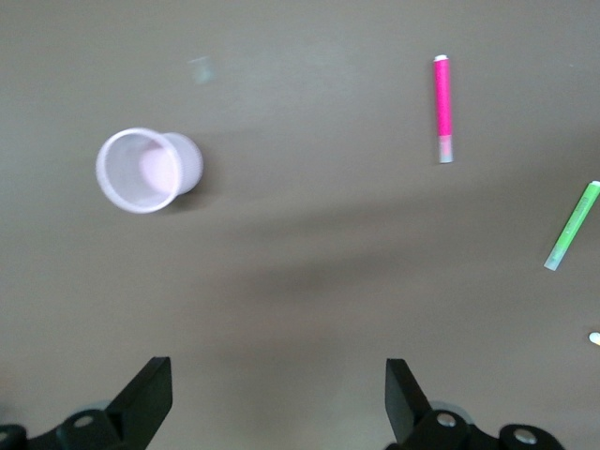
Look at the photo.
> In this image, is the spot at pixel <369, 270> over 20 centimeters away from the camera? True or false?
true
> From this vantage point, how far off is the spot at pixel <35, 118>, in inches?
I'd say 18.0 inches.
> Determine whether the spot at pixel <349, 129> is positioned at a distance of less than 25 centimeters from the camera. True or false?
false
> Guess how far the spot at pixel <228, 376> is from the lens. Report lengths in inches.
About 22.0 inches from the camera.
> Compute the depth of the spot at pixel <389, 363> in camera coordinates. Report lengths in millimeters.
Its depth is about 144 millimeters.
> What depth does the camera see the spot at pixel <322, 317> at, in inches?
Estimated at 20.9 inches.
